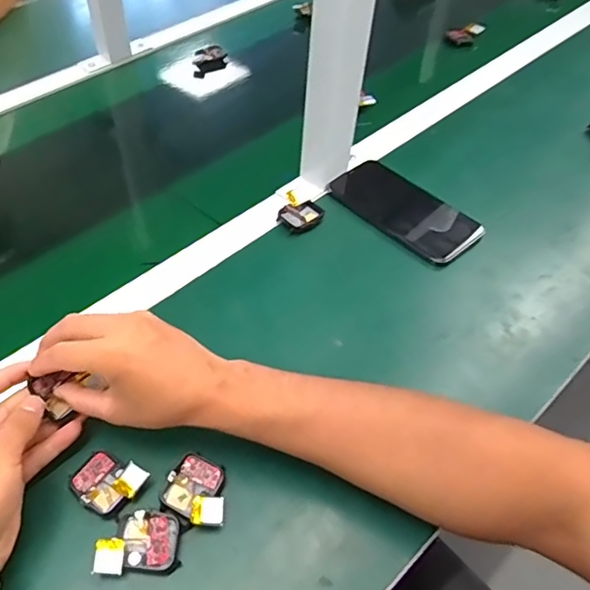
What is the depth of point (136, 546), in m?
0.359
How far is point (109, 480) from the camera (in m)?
0.387
